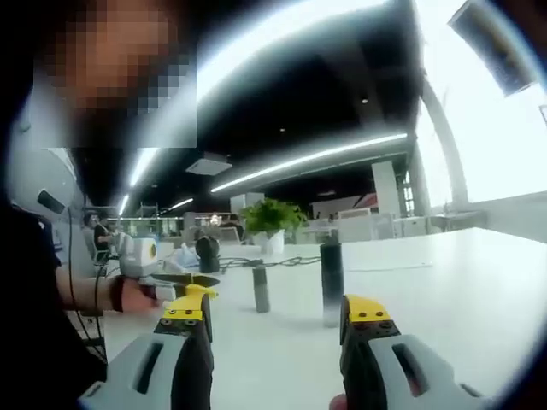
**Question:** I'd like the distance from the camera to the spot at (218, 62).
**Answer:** roughly 144.6 cm

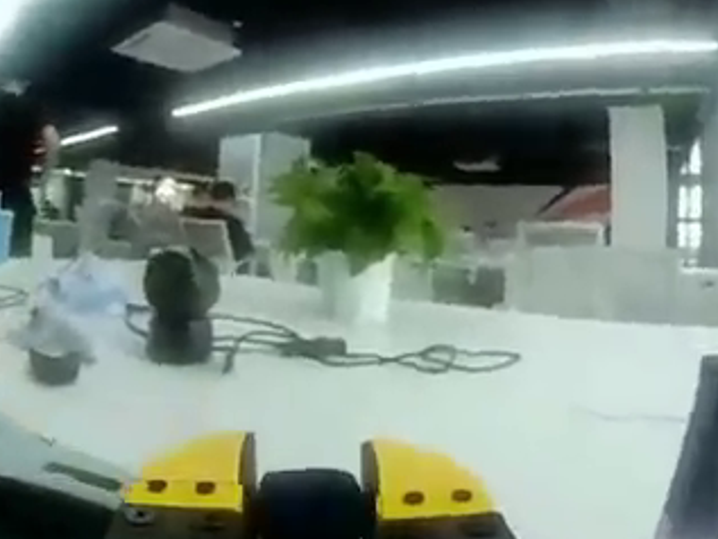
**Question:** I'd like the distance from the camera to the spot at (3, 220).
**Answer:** roughly 105.0 cm

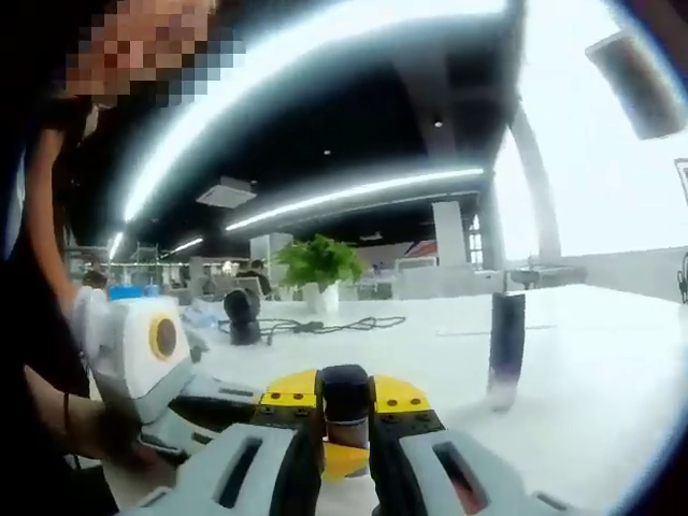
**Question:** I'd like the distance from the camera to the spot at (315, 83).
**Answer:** roughly 167.0 cm

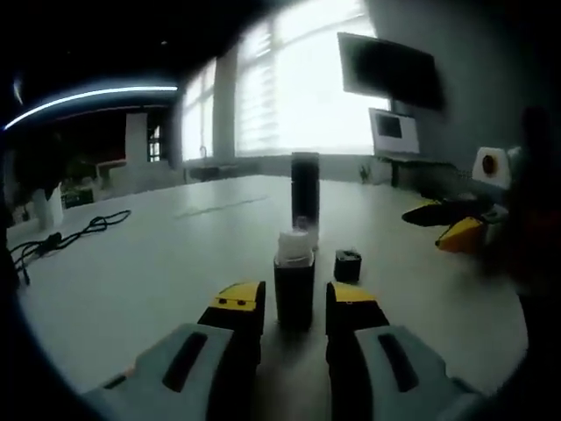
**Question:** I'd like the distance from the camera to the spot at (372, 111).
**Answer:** roughly 78.3 cm

